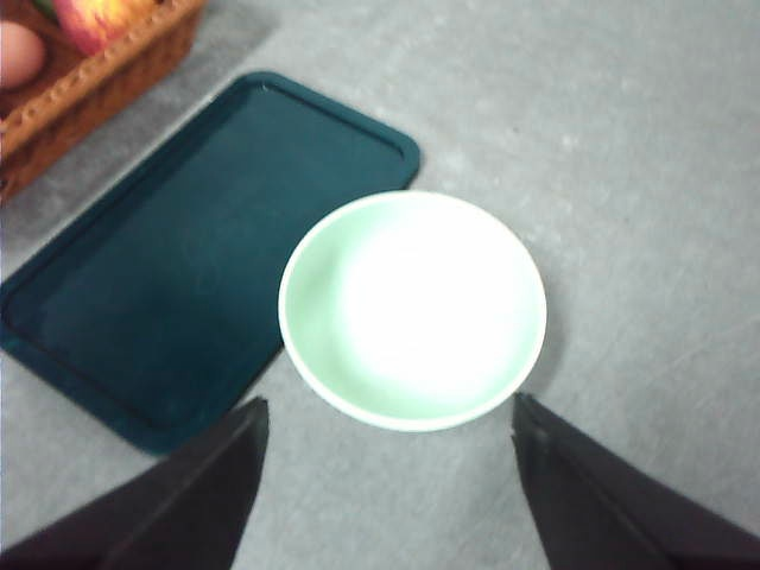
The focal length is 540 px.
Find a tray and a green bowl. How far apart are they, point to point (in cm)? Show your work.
Tray: pixel (144, 311), depth ≈ 32.3 cm
Green bowl: pixel (412, 308), depth ≈ 33.6 cm
Difference in the image plane ≈ 16.1 cm
Depth difference = 33.6 − 32.3 = 1.3 cm
Distance = √(difference in the image plane² + depth difference²) = √(16.1² + 1.3²) = 16.2 cm
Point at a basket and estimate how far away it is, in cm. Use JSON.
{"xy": [49, 115], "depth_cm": 32.3}
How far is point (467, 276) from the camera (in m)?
0.343
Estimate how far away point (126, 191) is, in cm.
36.4
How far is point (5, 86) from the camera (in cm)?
38.5
